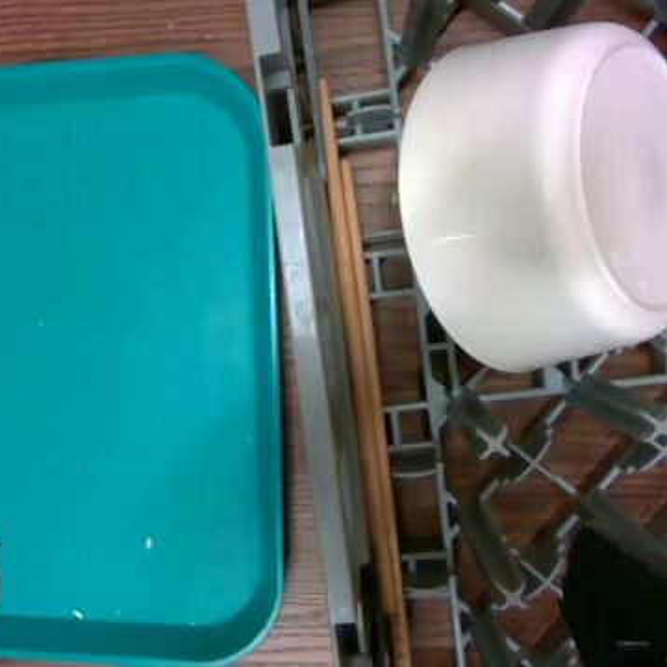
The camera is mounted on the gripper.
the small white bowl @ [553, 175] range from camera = 0.161 m.
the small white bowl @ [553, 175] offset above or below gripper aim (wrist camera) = Up: 0.042 m.
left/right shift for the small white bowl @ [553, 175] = Right: 0.073 m.
